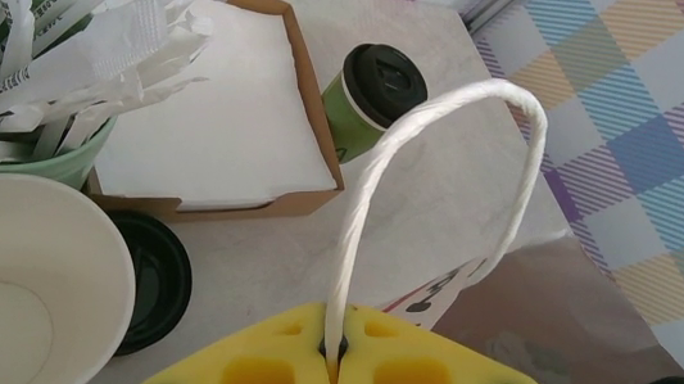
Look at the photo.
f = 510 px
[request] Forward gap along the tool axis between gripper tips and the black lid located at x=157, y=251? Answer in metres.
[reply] 0.214 m.
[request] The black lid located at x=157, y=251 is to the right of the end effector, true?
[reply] Nope.
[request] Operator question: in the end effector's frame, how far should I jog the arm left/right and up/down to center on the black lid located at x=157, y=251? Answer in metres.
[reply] Left by 0.122 m, then down by 0.149 m.
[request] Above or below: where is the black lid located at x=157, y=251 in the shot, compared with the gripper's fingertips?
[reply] Above.
